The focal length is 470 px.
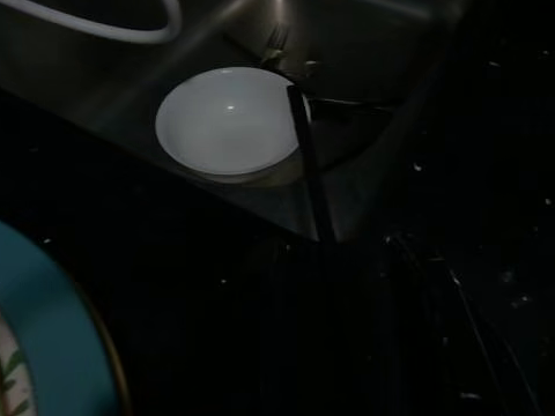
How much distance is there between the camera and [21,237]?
0.517 ft

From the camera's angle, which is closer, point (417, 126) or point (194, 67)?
point (417, 126)

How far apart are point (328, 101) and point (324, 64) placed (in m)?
0.056

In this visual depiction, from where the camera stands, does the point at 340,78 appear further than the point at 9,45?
Yes

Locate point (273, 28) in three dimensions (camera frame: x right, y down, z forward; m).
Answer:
(-0.004, -0.202, 0.521)

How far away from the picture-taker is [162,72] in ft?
1.593

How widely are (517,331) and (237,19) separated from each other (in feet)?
1.576

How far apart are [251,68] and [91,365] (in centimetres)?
34.6

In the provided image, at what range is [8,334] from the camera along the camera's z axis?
6.10 inches

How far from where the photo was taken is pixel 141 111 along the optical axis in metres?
0.459

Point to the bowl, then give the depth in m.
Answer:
[230, 123], 0.434 m

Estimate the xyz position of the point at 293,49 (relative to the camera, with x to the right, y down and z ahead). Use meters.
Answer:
(0.017, -0.173, 0.504)

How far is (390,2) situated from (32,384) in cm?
51.6

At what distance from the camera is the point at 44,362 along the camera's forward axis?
0.149 meters

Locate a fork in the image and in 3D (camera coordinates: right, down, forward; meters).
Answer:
(275, 44), at (-0.002, -0.179, 0.507)

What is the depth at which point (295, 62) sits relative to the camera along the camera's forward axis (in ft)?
1.615

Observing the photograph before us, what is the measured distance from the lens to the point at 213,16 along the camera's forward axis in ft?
1.702

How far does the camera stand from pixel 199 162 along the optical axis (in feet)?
1.342

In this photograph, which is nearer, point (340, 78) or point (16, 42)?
point (16, 42)
